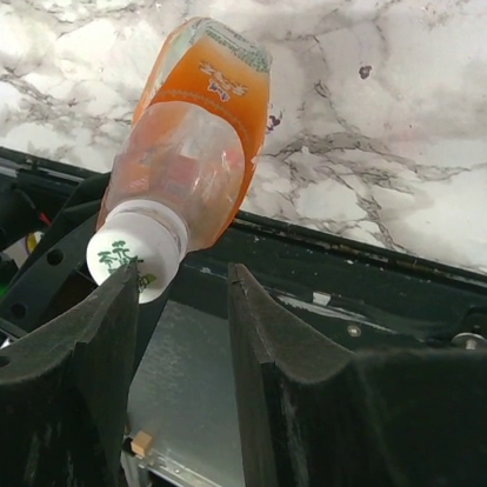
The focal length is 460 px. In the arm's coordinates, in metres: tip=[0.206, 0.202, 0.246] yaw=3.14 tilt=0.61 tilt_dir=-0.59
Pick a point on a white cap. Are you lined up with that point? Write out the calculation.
White cap: pixel (141, 231)
Where the gripper would land if lowered vertically: (364, 87)
Offset right in the image ≈ -0.015 m
Offset up in the image ≈ 0.012 m (measured parallel to the ground, though from here the point appears below the landing spot)
Image right, in the arm's axes = (cos(yaw), sin(yaw)) = (cos(3.14), sin(3.14)) = (-1.000, 0.002)
Image up, in the arm's axes = (-sin(yaw), cos(yaw)) = (-0.002, -1.000)
Move = offset right × image right + offset up × image up = -0.015 × (-1.000, 0.002) + 0.012 × (-0.002, -1.000) = (0.015, -0.012) m
Goal = tip + move = (0.206, 0.202) + (0.015, -0.012) = (0.221, 0.190) m
Length of the move = √(0.015² + (-0.012)²) = 0.019 m
Lined up (within 0.02 m)? 0.019 < 0.02, so yes
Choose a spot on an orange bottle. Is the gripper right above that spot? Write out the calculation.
Orange bottle: pixel (185, 162)
Where the gripper would land if lowered vertically: (364, 87)
Offset right in the image ≈ -0.019 m
Offset up in the image ≈ 0.022 m (measured parallel to the ground, though from here the point appears below the landing spot)
Image right, in the arm's axes = (cos(yaw), sin(yaw)) = (cos(3.14), sin(3.14)) = (-1.000, 0.002)
Image up, in the arm's axes = (-sin(yaw), cos(yaw)) = (-0.002, -1.000)
Move = offset right × image right + offset up × image up = -0.019 × (-1.000, 0.002) + 0.022 × (-0.002, -1.000) = (0.019, -0.022) m
Goal = tip + move = (0.206, 0.202) + (0.019, -0.022) = (0.225, 0.180) m
Length of the move = √(0.019² + (-0.022)²) = 0.029 m
Lined up (within 0.02 m)? 0.029 ≥ 0.02, so no
